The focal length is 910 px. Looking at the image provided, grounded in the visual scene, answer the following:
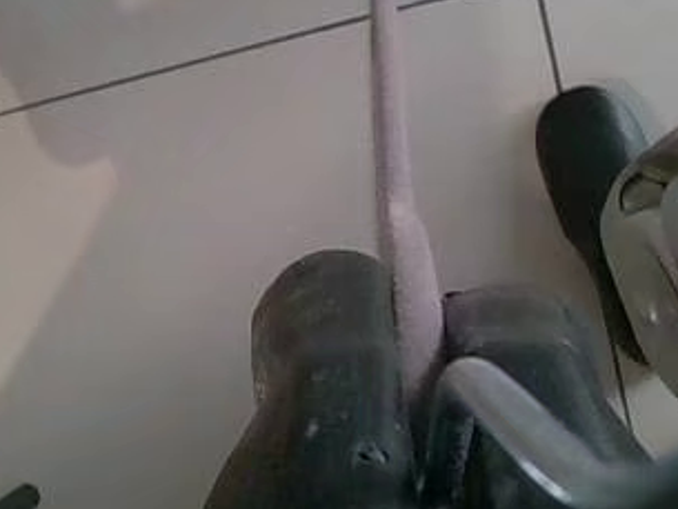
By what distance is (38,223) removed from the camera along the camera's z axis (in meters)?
0.66

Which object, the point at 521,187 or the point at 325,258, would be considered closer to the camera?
the point at 325,258

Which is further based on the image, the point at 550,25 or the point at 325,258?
the point at 550,25

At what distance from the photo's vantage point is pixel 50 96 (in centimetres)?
65.5

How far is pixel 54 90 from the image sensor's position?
655 mm

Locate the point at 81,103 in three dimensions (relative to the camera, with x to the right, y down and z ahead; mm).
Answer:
(-187, -110, 648)

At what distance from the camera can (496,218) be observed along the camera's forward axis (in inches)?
23.98

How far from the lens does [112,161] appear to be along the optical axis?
642 millimetres

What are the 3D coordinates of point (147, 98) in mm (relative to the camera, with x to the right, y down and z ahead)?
(-136, -111, 638)

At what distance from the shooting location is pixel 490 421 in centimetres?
7.0

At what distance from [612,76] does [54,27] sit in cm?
39.7

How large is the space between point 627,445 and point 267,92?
1.859ft

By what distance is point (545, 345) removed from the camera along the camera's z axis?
0.08 m

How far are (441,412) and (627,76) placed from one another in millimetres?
563

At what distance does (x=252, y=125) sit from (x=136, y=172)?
3.58 inches

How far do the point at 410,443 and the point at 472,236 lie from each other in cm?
55.1

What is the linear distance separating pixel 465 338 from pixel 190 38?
59.3 centimetres

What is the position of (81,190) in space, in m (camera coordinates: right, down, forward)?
(-0.186, -0.047, 0.648)

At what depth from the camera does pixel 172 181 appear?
63.6 centimetres

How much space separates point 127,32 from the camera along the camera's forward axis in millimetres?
643
